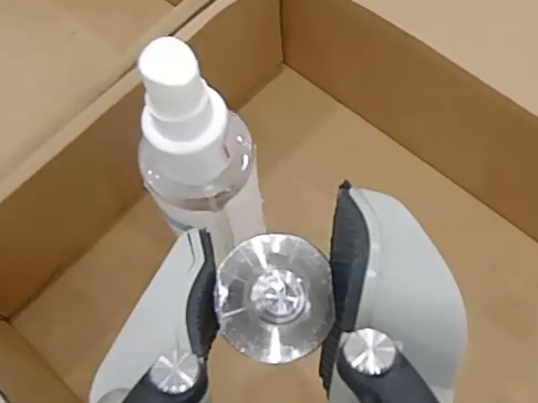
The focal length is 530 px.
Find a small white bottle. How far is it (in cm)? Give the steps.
Pixel: (194, 151)
Edge pixels: (143, 179), (239, 117)
Size in the image = √((239 − 143)² + (179 − 117)²) = 114 px
Physical size ≈ 3.6 cm
Depth = focal length × physical size ÷ size in the image = 530 × 3.6 ÷ 114 = 16.7 cm
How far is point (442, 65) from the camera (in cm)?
22.7
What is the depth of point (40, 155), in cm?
21.5
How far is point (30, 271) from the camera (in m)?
0.242
